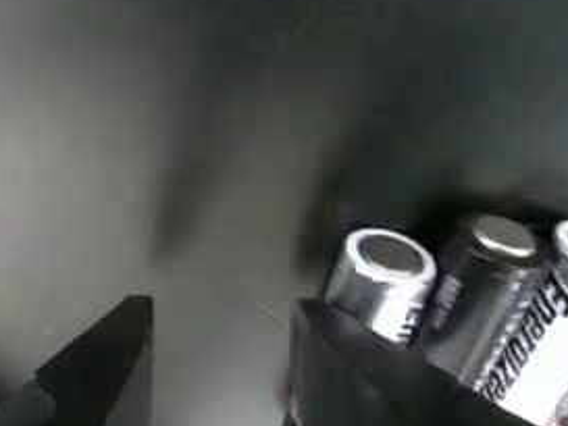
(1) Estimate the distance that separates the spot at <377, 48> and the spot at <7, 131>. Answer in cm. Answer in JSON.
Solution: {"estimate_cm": 5.8}
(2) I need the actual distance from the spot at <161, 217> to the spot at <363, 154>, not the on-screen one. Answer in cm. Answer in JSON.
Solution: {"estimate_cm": 3.4}
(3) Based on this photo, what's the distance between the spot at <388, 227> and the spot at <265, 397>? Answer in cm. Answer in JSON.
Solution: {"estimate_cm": 4.5}
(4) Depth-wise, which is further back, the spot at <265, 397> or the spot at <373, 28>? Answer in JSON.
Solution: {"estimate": "spot at <265, 397>"}
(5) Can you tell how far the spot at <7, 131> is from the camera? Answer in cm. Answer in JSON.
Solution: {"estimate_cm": 10.2}
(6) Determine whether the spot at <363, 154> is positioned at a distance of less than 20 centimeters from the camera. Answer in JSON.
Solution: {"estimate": true}
